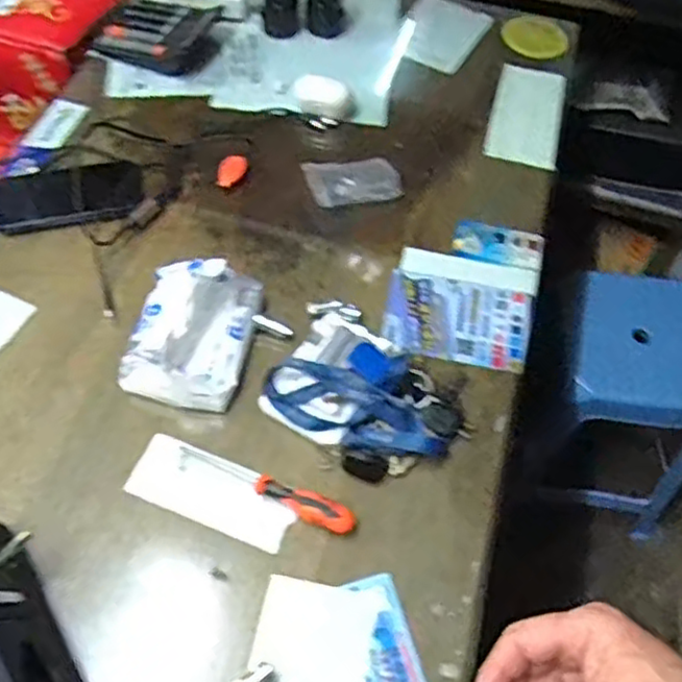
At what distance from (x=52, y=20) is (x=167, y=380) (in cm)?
62.0

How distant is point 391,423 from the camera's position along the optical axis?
0.621m

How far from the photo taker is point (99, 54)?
3.070 feet

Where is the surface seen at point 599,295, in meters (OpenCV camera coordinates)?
(0.421, -0.074, 1.173)

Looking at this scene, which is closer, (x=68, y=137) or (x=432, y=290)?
(x=432, y=290)

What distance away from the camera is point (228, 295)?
2.190 ft

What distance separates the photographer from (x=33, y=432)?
0.630 meters

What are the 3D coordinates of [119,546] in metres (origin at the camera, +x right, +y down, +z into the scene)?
(-0.176, 0.163, 0.570)

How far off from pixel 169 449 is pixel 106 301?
17.3 cm

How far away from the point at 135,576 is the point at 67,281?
12.00 inches

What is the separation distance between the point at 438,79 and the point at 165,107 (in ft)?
1.154

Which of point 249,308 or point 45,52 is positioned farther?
point 45,52

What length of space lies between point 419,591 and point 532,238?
0.400m

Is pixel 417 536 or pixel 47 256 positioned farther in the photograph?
pixel 47 256

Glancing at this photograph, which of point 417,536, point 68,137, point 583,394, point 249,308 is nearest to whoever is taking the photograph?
point 417,536

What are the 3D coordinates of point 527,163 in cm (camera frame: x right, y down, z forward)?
(21.8, -20.8, 84.1)

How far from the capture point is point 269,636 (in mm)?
534

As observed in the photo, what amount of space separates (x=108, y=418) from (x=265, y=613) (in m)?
0.223

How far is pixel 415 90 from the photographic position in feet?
3.016

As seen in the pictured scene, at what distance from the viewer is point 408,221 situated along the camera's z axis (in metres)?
0.789

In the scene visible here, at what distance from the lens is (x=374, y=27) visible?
3.204 feet

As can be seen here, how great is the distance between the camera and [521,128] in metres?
0.882

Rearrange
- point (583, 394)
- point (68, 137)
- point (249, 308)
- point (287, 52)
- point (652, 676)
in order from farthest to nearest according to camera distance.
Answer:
point (583, 394) → point (287, 52) → point (68, 137) → point (249, 308) → point (652, 676)
